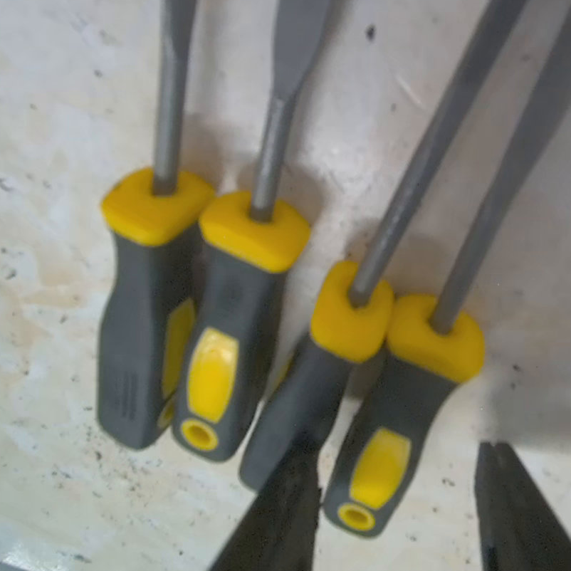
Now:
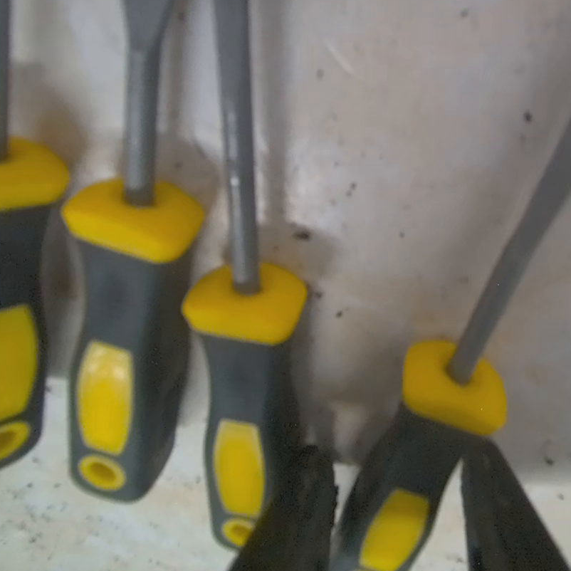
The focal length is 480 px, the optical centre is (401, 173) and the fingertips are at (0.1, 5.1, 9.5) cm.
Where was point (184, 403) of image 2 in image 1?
[270, 382]
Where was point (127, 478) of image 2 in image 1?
[219, 442]
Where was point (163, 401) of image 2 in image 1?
[260, 382]
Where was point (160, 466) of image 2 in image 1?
[244, 434]
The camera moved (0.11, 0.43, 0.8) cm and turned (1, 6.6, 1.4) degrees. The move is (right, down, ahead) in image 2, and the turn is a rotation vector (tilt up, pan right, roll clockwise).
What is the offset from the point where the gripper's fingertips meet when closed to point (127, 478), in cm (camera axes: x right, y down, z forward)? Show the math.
In image 1: (219, 442)
Lens distortion: small
Corrected for the turn = (219, 442) rotated by (-1, -6.6, -1.4) degrees = (158, 473)
Shift in x = 158 - 127 = 31 px
Pixels from centre = 158 - 401 = -243 px
Depth = (focal length × move right - pixels from centre × move ahead) / shift = (480 × 0.11 - (-243) × 0.8) / 31 = (52.8 - (-194.4)) / 31 = 247.2 / 31 = 8.0 cm
Right of the camera ≈ -4.6 cm
Down from the camera ≈ 4.7 cm
From the fingertips = (right, down, depth) - fingertips = (-4.6, 4.7, 8.0) - (0.1, 5.1, 9.5) = (-4.7, -0.4, -1.5) cm
Between the fingers? maybe
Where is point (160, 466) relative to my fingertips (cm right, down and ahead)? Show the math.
In image 1: (244, 434)
Lens distortion: small
Corrected for the turn = (244, 434) rotated by (-1, -6.6, -1.4) degrees = (185, 462)
Shift in x = 185 - 160 = 25 px
Pixels from centre = 185 - 401 = -216 px
Depth = (focal length × move right - pixels from centre × move ahead) / shift = (480 × 0.11 - (-216) × 0.8) / 25 = (52.8 - (-172.8)) / 25 = 225.6 / 25 = 9.0 cm
Right of the camera ≈ -4.6 cm
Down from the camera ≈ 5.2 cm
From the fingertips = (right, down, depth) - fingertips = (-4.6, 5.2, 9.0) - (0.1, 5.1, 9.5) = (-4.7, 0.1, -0.5) cm
Between the fingers? maybe
